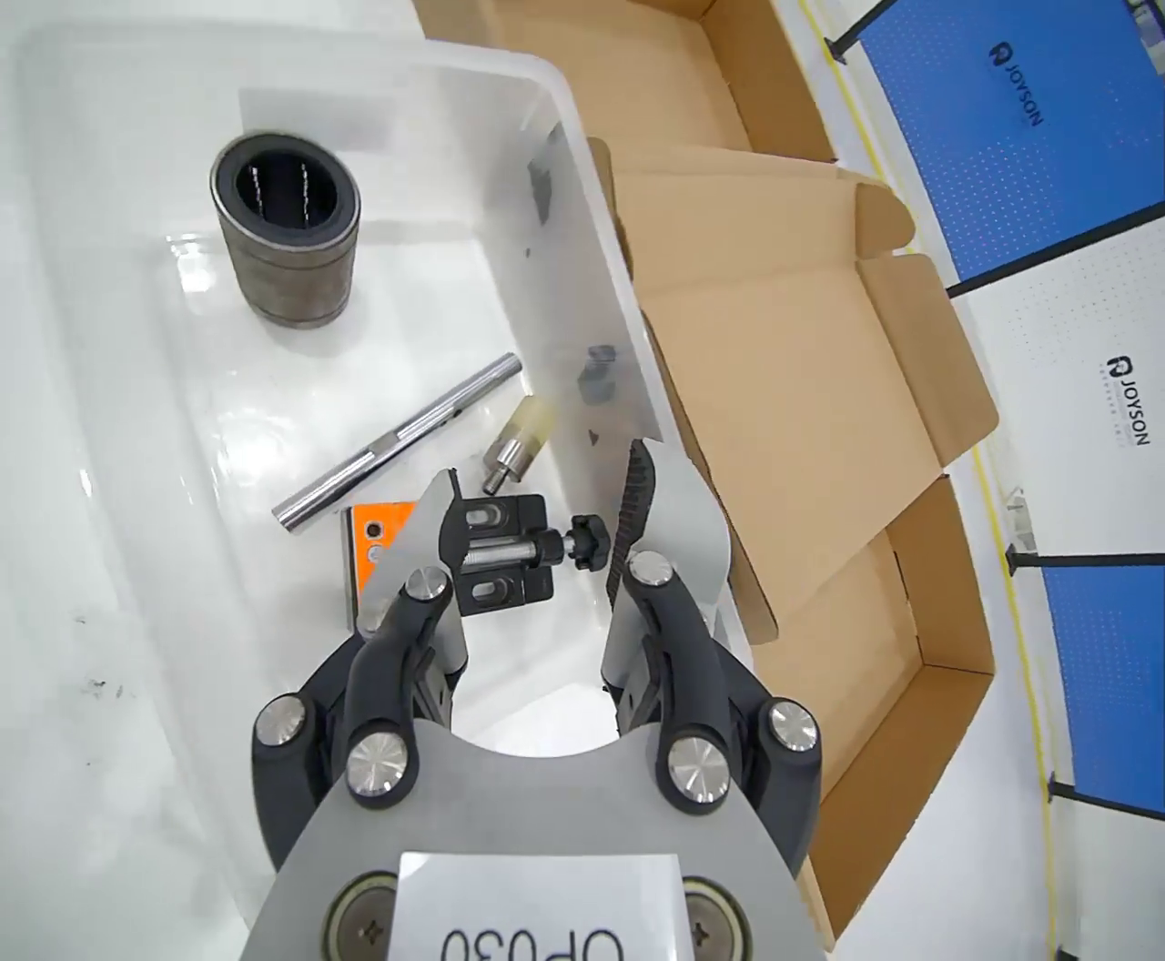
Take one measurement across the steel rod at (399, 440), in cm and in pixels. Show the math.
Real size ≈ 14.7 cm
Endpoints: (279, 521), (520, 360)
Size in the image = sqrt((520 - 279)^2 + (521 - 360)^2) = 290 px
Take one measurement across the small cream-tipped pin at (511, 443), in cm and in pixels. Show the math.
Real size ≈ 2.4 cm
Endpoints: (498, 435), (534, 459)
Size in the image = sqrt((534 - 498)^2 + (459 - 435)^2) = 43 px
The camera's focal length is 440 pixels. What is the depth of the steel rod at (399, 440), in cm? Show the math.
Distance from the camera = focal length * real size / size in the image = 440 * 14.7 / 290 = 22.3 cm
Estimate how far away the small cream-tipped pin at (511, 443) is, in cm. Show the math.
Distance from the camera = focal length * real size / size in the image = 440 * 2.4 / 43 = 24.6 cm
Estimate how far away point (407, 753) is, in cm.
6.0
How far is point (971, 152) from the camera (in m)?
1.701
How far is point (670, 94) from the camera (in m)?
0.361
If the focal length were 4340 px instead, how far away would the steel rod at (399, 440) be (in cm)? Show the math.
Distance from the camera = focal length * real size / size in the image = 4340 * 14.7 / 290 = 220.0 cm
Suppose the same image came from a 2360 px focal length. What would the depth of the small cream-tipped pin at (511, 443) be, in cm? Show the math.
Distance from the camera = focal length * real size / size in the image = 2360 * 2.4 / 43 = 131.7 cm
